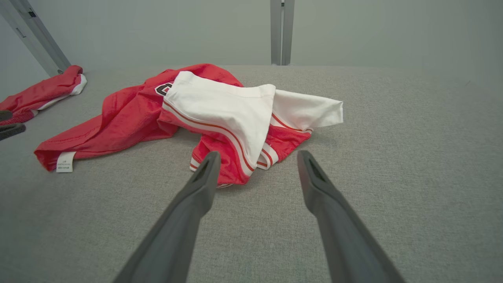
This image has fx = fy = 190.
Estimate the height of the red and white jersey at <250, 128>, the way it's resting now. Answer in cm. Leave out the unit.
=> 7.7
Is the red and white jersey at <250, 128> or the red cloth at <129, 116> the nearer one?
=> red and white jersey
